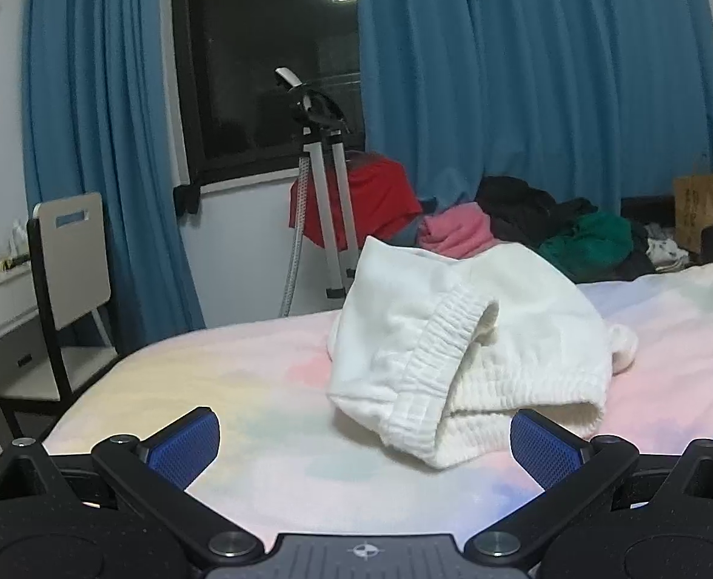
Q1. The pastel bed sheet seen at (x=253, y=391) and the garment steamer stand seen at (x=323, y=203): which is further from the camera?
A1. My answer is the garment steamer stand.

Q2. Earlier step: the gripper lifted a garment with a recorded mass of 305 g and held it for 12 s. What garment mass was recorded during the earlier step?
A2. The recorded garment mass was 305 g.

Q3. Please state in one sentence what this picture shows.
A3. The picture shows a crumpled white garment lying on a bed with pastel-coloured bedding, viewed from behind a pair of black gripper jaws.

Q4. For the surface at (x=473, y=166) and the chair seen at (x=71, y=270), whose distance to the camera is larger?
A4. The surface at (x=473, y=166) is the farther one.

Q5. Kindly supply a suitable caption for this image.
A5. A white garment on a pastel bed before a robotic gripper.

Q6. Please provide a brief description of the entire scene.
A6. A white garment with ribbed edges rests on a bed covered in pastel bedding, with the dark jaws of a gripper in the foreground. Behind it are a pile of clothes in several colours, a stand with silver poles and a hose, and a dark window framed by blue curtains. A pale chair with a dark frame stands on the left, and part of a brown cardboard box is visible on the right.

